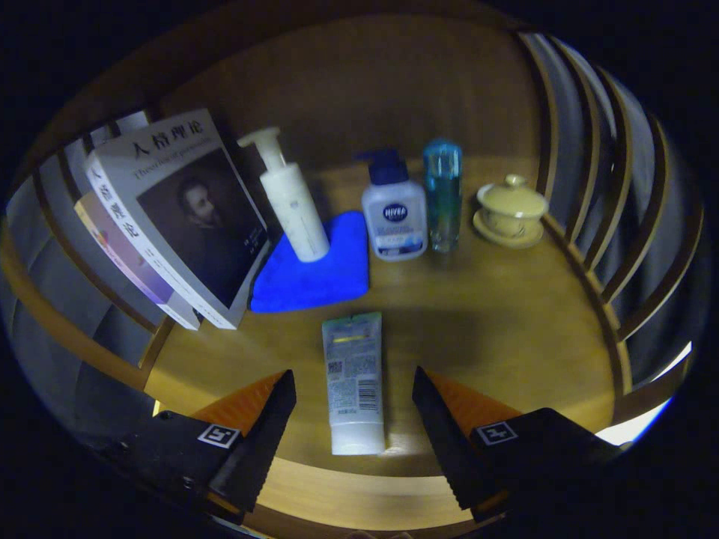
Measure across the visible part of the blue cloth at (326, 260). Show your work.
True span ≈ 12.9 cm
Endpoints: (258, 275), (367, 252)
Span in pixels = √((367 - 258)² + (275 - 252)²) = 111 px
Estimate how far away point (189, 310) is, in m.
0.254
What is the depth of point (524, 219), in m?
0.209
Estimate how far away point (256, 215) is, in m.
0.302
